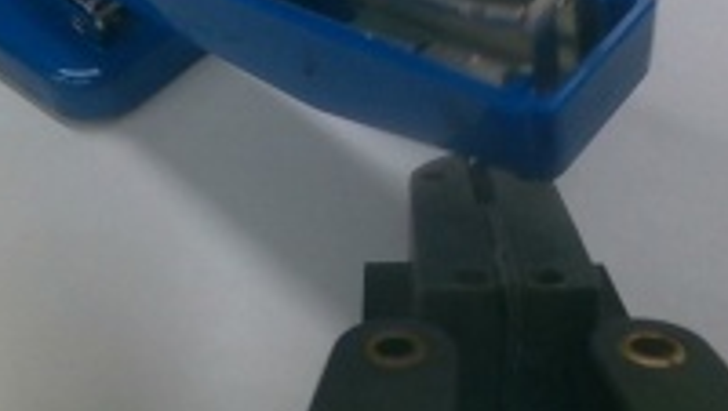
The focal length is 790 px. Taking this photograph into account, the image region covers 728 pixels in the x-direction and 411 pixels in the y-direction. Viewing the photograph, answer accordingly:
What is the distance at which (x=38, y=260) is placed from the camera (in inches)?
5.29

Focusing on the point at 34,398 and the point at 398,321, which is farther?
the point at 34,398

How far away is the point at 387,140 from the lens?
14.7 cm

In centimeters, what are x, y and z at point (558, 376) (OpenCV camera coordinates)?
(1.9, 1.7, 7.7)

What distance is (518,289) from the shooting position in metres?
0.076

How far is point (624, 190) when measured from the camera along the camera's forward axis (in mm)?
141

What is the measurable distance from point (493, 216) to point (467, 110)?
18mm

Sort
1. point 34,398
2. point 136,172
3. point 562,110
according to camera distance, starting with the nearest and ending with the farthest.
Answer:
point 562,110 < point 34,398 < point 136,172

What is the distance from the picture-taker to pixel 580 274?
3.05 inches

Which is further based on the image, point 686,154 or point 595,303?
point 686,154

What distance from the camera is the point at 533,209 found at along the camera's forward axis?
0.089 metres

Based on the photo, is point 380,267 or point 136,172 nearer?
point 380,267

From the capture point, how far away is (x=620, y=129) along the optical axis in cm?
14.8

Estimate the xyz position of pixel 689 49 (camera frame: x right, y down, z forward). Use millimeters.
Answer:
(67, -32, 159)

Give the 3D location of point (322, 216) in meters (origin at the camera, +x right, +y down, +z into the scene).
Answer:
(-0.007, 0.002, 0.138)

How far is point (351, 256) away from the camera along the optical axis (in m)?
0.134

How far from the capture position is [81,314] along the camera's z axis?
0.424 feet

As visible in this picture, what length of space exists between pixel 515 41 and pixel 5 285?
0.322ft

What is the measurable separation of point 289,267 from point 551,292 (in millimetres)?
65

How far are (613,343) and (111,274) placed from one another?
0.089m

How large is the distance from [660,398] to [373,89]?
0.040 m

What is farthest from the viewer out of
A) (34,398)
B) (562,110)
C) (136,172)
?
(136,172)
